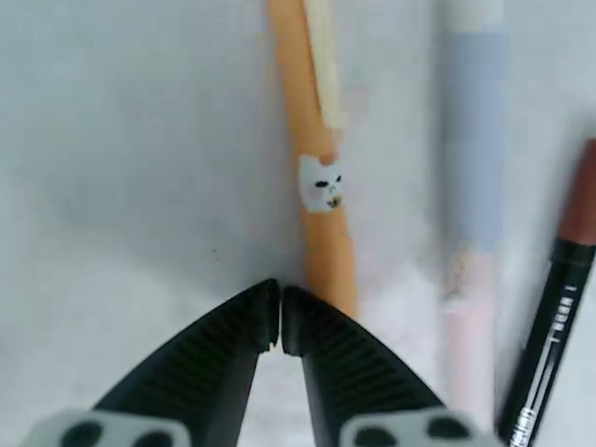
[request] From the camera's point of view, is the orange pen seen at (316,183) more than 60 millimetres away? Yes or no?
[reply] Yes.
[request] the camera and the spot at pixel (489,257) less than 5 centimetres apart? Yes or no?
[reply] No.
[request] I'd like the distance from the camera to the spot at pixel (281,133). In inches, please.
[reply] 4.3 inches.
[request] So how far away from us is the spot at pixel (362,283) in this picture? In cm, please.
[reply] 12.7 centimetres.
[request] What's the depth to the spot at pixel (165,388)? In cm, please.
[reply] 8.5 centimetres.
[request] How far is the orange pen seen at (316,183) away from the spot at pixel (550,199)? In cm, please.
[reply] 6.5 centimetres.
